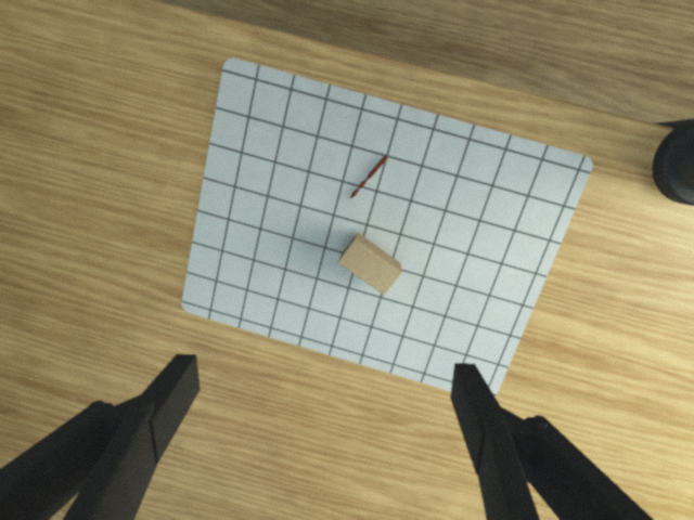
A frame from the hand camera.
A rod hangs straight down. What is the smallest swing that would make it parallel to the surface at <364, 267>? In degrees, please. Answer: 90
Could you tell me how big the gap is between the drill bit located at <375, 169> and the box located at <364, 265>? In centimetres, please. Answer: 4.0
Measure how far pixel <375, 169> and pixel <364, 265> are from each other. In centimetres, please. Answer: 10.9
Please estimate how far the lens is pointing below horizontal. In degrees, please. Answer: 75
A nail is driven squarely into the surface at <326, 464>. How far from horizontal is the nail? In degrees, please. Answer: 90
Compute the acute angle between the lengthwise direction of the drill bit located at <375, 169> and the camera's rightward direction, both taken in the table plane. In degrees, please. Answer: 49
